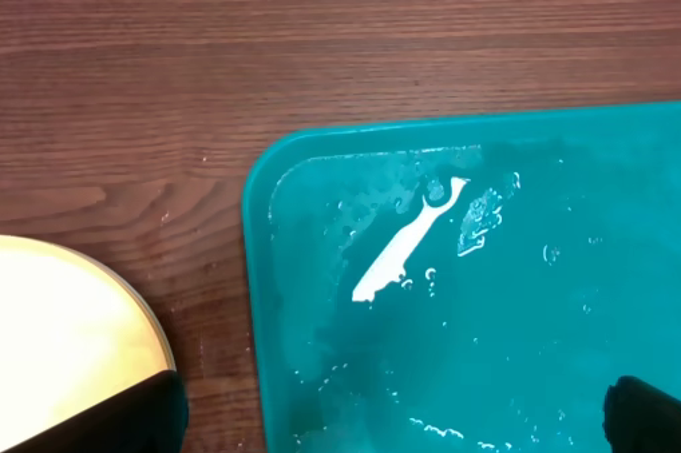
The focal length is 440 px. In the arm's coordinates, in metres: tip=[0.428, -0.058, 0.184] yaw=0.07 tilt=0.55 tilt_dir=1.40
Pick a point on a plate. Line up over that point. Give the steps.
Plate: pixel (48, 333)
Spot straight below the gripper: (353, 316)
Offset right in the picture ≈ -0.176 m
Offset up in the picture ≈ -0.010 m
Picture right, in the arm's axes = (cos(yaw), sin(yaw)) = (cos(0.07), sin(0.07)) = (0.998, 0.070)
Picture up, in the arm's axes = (-sin(yaw), cos(yaw)) = (-0.070, 0.998)
Move = offset right × picture right + offset up × picture up = -0.176 × (0.998, 0.070) + (-0.010) × (-0.070, 0.998) = (-0.175, -0.022) m
Target = tip + move = (0.428, -0.058) + (-0.175, -0.022) = (0.253, -0.080) m
Length of the move = √((-0.175)² + (-0.022)²) = 0.176 m
Already lined up (within 0.02 m)? 0.176 ≥ 0.02, so no
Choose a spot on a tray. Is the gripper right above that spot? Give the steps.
Tray: pixel (543, 294)
Spot straight below the gripper: (353, 316)
Offset right in the picture ≈ 0.129 m
Offset up in the picture ≈ 0.015 m
Picture right, in the arm's axes = (cos(yaw), sin(yaw)) = (cos(0.07), sin(0.07)) = (0.998, 0.070)
Picture up, in the arm's axes = (-sin(yaw), cos(yaw)) = (-0.070, 0.998)
Move = offset right × picture right + offset up × picture up = 0.129 × (0.998, 0.070) + 0.015 × (-0.070, 0.998) = (0.128, 0.024) m
Target = tip + move = (0.428, -0.058) + (0.128, 0.024) = (0.556, -0.034) m
Length of the move = √(0.128² + 0.024²) = 0.130 m
Lined up (within 0.02 m)? 0.130 ≥ 0.02, so no
